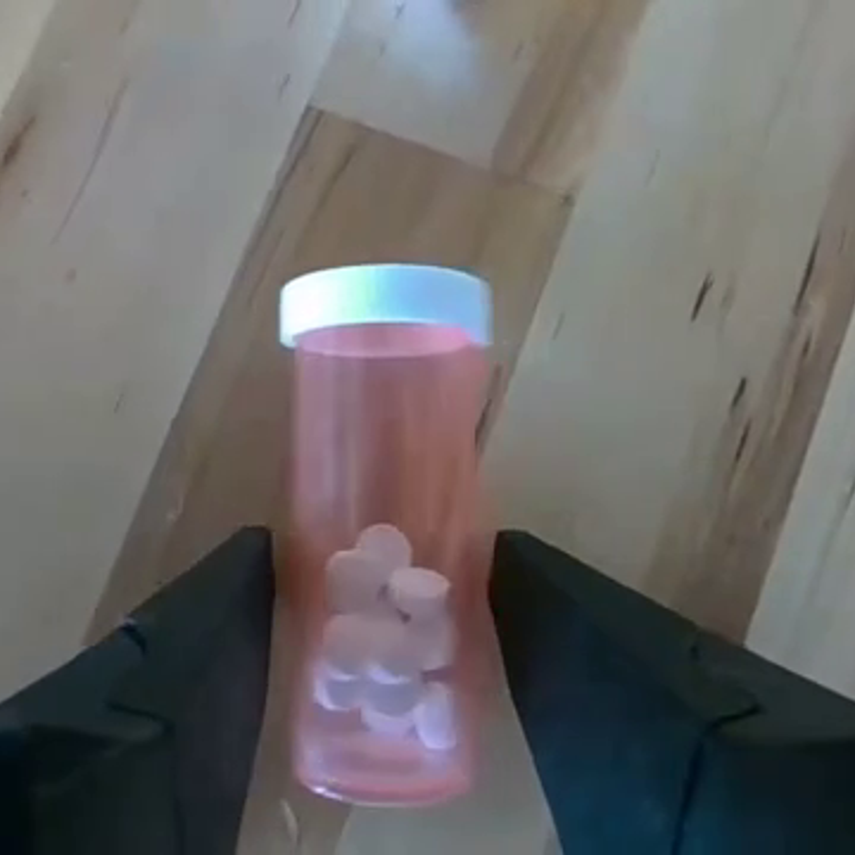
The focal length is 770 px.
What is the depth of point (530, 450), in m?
0.11
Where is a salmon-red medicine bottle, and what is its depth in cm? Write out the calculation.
Position in the image: (383, 321)
Endpoints: (384, 267), (388, 803)
Apparent size = sqrt((388 - 384)**2 + (803 - 267)**2) = 536 px
Real size ~ 6.2 cm
Depth = focal length * real size / apparent size = 770 * 6.2 / 536 = 8.9 cm
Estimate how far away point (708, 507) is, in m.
0.10
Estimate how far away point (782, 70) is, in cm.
11.0
